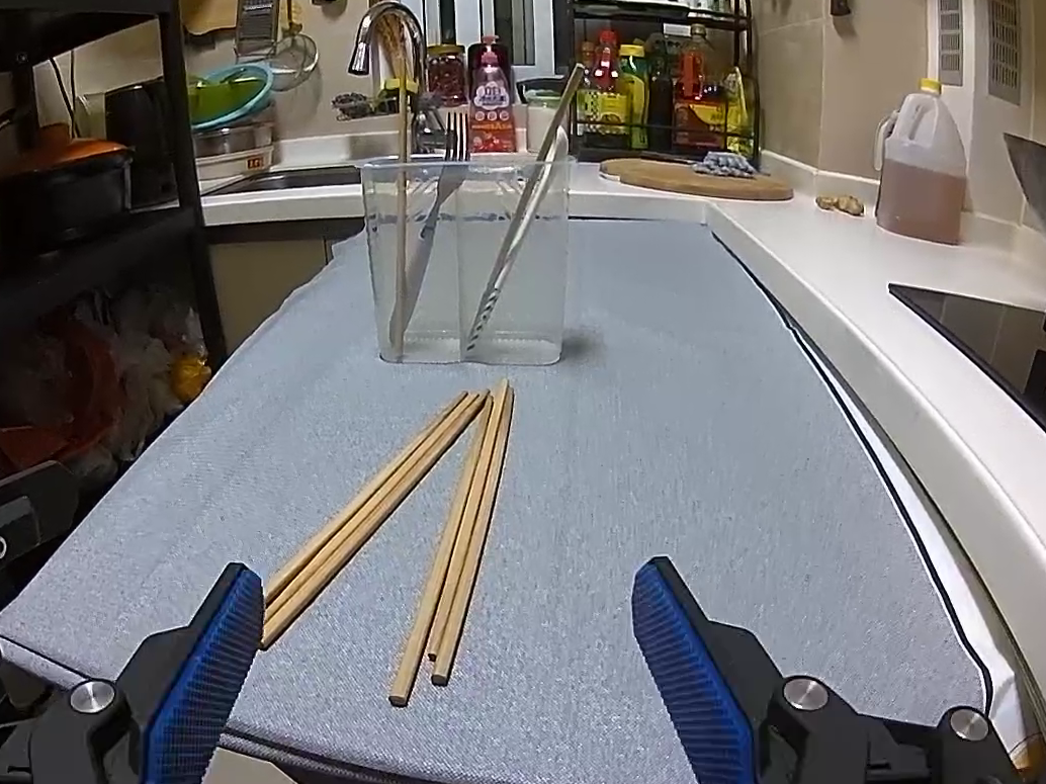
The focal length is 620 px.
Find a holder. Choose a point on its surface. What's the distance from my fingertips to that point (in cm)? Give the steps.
Where the fingertips would meet: pixel (450, 588), depth ≈ 12.9 cm
Holder: pixel (467, 261), depth ≈ 44.3 cm
Forward = object depth − fingertip depth = 44.3 − 12.9 = 31.4 cm
Right of the fingertips ≈ 1.5 cm
Down from the fingertips ≈ -14.9 cm
Straight-line distance = √(forward² + right² + down²) = √(31.4² + 1.5² + (-14.9)²) = 34.8 cm
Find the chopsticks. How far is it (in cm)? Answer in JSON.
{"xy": [467, 532], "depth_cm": 30.0}
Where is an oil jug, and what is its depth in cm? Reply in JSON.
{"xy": [923, 167], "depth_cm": 64.3}
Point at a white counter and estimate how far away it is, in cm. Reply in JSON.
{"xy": [878, 345], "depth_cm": 34.9}
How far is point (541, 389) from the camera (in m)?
0.431
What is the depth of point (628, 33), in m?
1.137
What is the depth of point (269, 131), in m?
1.337
